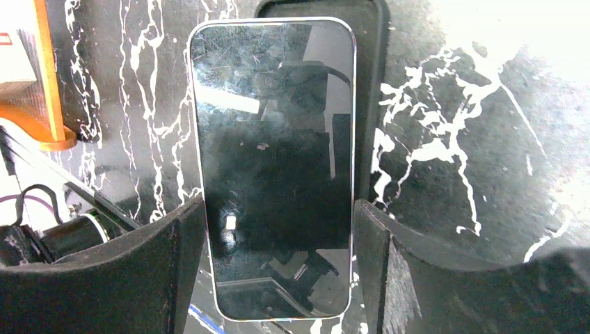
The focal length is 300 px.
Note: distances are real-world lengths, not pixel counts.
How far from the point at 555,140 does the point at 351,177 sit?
8.5 centimetres

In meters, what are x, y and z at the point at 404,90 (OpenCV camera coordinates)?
(0.054, -0.040, 0.150)

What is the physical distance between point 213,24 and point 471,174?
0.446ft

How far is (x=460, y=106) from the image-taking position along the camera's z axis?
0.139m

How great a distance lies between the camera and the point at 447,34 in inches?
5.23

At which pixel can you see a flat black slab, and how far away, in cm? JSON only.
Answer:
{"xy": [370, 62], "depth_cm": 15.5}

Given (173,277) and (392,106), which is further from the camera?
(392,106)

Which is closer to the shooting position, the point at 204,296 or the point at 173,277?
the point at 173,277

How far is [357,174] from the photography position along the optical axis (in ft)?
0.581

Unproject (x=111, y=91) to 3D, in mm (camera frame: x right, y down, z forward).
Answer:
(-181, -77, 294)

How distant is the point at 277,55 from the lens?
0.417ft

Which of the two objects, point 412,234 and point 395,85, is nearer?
point 412,234

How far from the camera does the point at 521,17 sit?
0.118 metres

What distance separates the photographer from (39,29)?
28.5cm

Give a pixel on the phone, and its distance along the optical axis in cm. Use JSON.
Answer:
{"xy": [275, 160], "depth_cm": 13.7}

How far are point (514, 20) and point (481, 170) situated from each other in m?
0.064

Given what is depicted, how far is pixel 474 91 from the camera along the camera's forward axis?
134 millimetres

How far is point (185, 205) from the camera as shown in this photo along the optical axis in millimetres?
132

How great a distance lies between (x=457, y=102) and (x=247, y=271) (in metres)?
0.129
